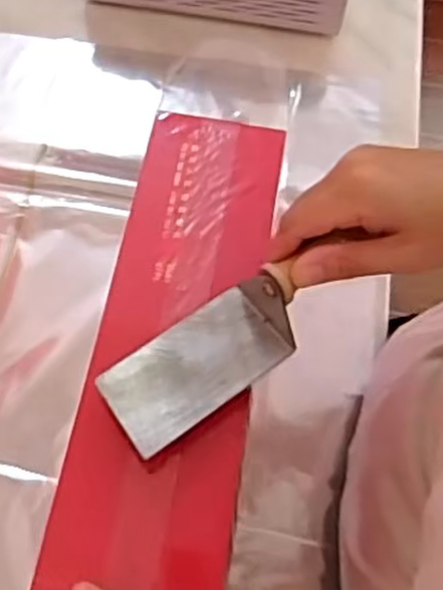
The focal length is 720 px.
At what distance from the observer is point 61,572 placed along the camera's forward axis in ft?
1.252

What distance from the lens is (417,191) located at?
0.370 m

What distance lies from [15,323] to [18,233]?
0.301ft

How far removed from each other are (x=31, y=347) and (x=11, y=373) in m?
0.029

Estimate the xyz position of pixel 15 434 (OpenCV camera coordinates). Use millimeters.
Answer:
(-179, 117, 637)

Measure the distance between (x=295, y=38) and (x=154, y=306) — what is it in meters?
0.519

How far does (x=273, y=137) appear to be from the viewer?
0.487 m

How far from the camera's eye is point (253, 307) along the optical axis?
42.1cm

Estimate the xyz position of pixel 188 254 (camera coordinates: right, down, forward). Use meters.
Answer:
(-0.021, -0.026, 0.449)

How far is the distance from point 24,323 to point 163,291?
28.3cm

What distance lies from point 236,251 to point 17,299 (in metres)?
0.309

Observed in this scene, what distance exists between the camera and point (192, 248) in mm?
450

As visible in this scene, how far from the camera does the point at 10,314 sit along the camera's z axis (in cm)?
68.1

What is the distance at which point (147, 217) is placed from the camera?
0.461m

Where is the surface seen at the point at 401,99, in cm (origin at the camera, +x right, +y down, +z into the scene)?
(19.4, -21.3, 78.2)

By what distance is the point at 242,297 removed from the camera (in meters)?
0.423

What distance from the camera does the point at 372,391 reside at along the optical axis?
0.526 m

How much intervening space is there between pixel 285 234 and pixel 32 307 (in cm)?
36.3
